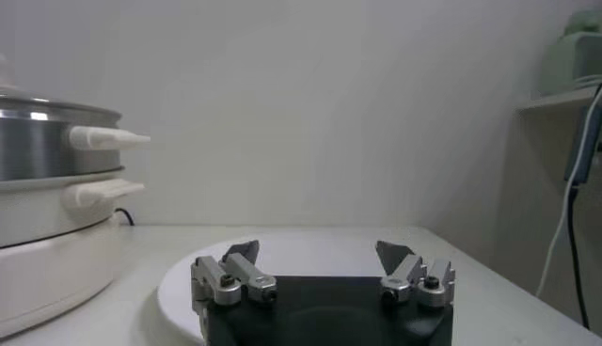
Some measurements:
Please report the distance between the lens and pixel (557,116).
I'd say 71.6 cm.
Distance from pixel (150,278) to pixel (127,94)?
Around 43.5 cm, point to point.
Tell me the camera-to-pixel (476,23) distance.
It's roughly 68.3 cm from the lens.
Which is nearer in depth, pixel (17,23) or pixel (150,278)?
Closer: pixel (150,278)
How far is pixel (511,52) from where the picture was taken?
The depth is 69.4 cm.
